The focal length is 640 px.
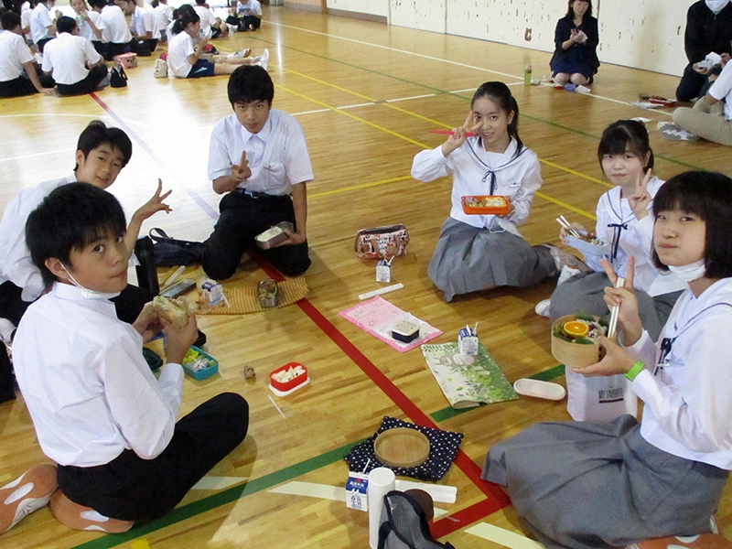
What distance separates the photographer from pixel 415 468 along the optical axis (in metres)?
2.55

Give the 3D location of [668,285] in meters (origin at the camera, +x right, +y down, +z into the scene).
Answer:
(1.47, 0.05, 3.14)

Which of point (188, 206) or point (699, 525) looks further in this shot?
point (188, 206)

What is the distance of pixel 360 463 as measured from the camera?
259 cm

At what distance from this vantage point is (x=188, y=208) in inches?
210

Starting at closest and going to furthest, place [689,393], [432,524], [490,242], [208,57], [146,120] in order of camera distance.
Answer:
[689,393] → [432,524] → [490,242] → [146,120] → [208,57]

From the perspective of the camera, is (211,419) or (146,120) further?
(146,120)

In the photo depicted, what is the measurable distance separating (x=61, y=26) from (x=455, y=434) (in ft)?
33.8

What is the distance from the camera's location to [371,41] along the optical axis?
13.8 meters

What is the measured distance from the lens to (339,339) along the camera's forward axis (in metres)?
3.50

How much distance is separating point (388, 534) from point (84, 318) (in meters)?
1.13

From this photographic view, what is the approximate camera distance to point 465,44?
1280 cm

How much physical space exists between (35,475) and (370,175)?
4.06m

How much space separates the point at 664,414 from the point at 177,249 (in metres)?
3.36

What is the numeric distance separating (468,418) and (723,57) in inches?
254

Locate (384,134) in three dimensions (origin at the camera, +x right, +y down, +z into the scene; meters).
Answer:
(0.21, -1.54, 7.12)

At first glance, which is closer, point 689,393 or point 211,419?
point 689,393

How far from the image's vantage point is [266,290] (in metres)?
3.88

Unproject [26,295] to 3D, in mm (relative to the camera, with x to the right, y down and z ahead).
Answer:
(-1709, 104, 3240)

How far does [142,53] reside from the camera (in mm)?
13820

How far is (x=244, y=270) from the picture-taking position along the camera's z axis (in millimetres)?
4344

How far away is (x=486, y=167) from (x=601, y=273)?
96cm

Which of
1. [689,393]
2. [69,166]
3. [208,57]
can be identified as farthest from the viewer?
[208,57]
